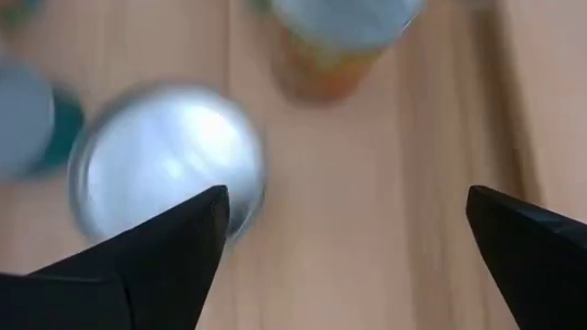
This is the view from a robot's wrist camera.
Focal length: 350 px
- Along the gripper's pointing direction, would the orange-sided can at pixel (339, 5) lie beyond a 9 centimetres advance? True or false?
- False
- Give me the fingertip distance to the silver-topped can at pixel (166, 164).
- Approximately 6.6 centimetres
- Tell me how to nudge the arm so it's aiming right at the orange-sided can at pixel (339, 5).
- 0.4 centimetres left, 5.6 centimetres up
